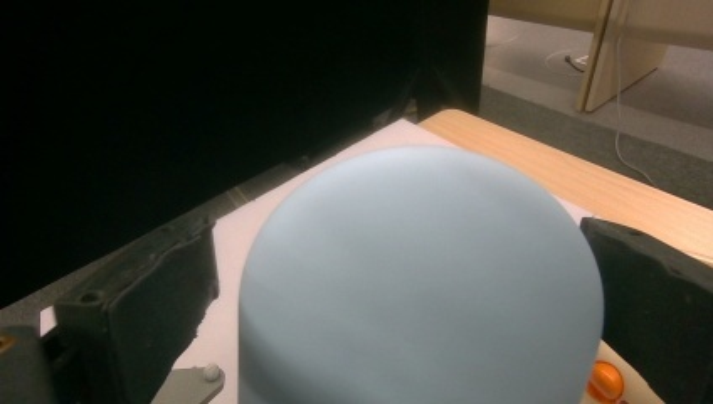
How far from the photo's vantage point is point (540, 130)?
1.601 m

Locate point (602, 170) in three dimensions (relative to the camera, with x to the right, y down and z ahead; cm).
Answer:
(29.1, -3.6, 42.8)

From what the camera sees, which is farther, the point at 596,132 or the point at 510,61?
the point at 510,61

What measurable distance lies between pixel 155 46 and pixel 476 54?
1068mm

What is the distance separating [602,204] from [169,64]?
684mm

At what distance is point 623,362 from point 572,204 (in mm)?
242

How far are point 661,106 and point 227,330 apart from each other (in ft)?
6.468

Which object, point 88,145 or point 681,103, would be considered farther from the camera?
point 681,103

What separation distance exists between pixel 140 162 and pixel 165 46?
0.208 meters

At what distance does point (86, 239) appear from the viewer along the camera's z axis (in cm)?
63.8

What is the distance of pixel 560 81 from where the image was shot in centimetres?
185.9

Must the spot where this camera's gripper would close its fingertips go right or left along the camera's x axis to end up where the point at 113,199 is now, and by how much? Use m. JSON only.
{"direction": "left", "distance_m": 0.440}

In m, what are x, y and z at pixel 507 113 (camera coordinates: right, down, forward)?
(0.724, -0.422, 1.747)

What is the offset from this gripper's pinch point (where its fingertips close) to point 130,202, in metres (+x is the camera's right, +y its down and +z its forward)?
(-0.423, -0.005, 0.555)

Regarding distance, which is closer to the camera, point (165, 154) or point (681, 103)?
point (165, 154)

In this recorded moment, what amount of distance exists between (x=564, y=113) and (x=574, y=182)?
147.3 centimetres

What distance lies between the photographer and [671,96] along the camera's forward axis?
1.610 meters

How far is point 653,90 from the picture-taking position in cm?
167.3

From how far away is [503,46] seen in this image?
2294 millimetres

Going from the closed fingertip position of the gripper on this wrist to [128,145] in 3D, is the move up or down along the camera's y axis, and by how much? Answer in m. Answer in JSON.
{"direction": "up", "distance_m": 0.104}

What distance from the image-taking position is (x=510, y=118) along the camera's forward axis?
1713 mm

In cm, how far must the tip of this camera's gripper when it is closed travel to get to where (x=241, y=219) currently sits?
36.1

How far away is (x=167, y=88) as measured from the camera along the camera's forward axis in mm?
645

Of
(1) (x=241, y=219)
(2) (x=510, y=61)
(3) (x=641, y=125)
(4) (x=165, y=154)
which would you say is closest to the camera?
(1) (x=241, y=219)

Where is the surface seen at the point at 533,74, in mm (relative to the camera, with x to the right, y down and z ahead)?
(958, -683, 1959)

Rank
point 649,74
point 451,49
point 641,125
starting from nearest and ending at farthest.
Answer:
1. point 451,49
2. point 641,125
3. point 649,74

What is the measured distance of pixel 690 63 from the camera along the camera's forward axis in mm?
1773
